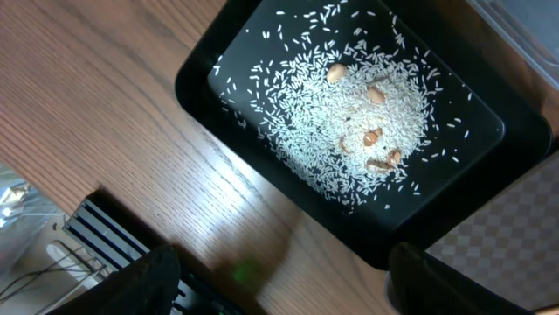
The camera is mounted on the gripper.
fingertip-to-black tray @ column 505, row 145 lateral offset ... 204 mm to the right
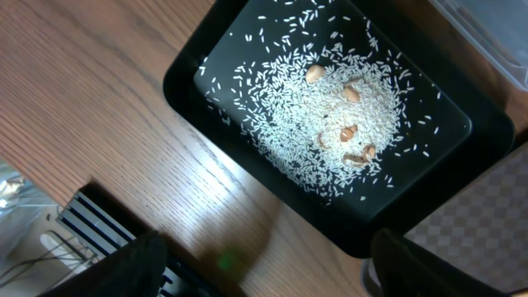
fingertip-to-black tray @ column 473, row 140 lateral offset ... 202 mm to the right
